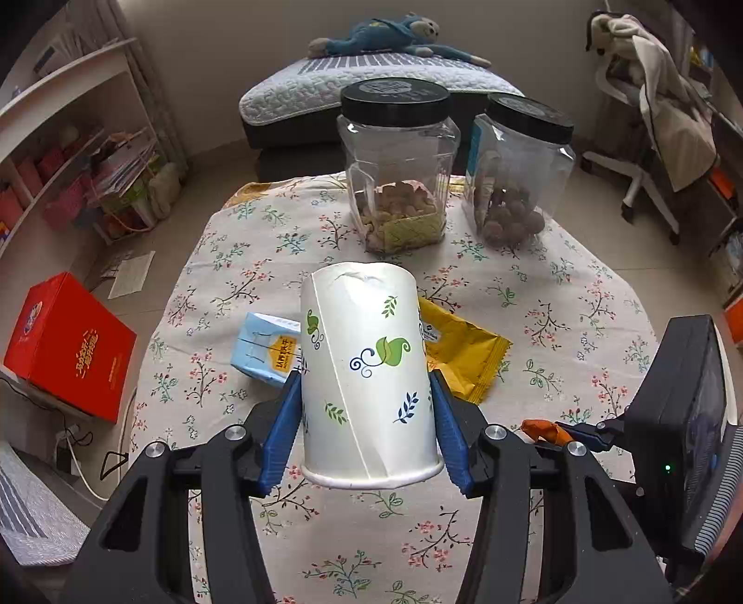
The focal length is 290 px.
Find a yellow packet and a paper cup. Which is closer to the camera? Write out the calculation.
Yellow packet: pixel (463, 351), depth ~ 22.1 cm
Paper cup: pixel (367, 418), depth ~ 8.3 cm
Depths: 8.3 < 22.1
Answer: paper cup
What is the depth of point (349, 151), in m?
0.218
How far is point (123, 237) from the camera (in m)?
0.835
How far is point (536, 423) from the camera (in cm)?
17.5
